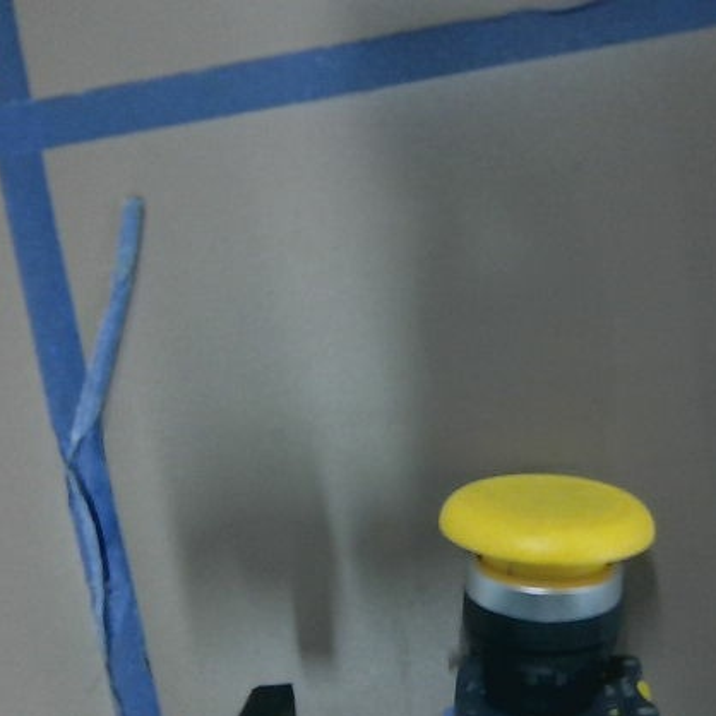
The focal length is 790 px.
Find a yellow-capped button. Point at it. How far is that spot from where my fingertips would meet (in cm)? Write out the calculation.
Where the fingertips would meet: at (532, 699), depth: about 16.0 cm
Yellow-capped button: at (562, 523), depth: about 14.0 cm
Forward = object depth - fingertip depth = 14.0 - 16.0 = -2.0 cm
Right of the fingertips: about 0.4 cm
Down from the fingertips: about -3.8 cm
Total distance = sqrt(forward^2 + right^2 + down^2) = sqrt((-2.0)^2 + 0.4^2 + (-3.8)^2) = 4.3 cm
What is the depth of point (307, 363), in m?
0.172
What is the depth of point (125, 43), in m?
0.167
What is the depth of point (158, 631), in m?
0.180
